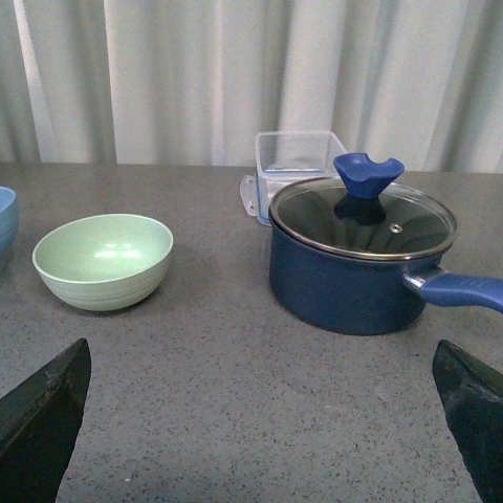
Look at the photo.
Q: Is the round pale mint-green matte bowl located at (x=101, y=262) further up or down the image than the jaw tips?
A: up
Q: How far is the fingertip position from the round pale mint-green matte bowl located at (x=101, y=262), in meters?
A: about 0.388 m
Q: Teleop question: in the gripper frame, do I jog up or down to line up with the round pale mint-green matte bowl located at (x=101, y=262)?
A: down
